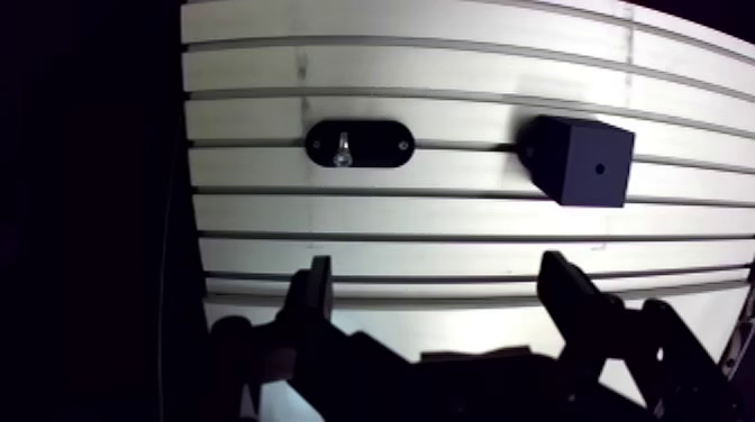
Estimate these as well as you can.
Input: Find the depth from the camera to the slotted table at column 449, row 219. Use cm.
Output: 44.4 cm
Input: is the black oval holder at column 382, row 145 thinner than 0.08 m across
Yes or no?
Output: Yes
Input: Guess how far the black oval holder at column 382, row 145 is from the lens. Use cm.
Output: 40.1 cm
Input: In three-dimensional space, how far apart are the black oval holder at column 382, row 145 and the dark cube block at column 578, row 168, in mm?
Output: 183 mm
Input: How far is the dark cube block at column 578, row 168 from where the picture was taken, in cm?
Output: 35.1 cm
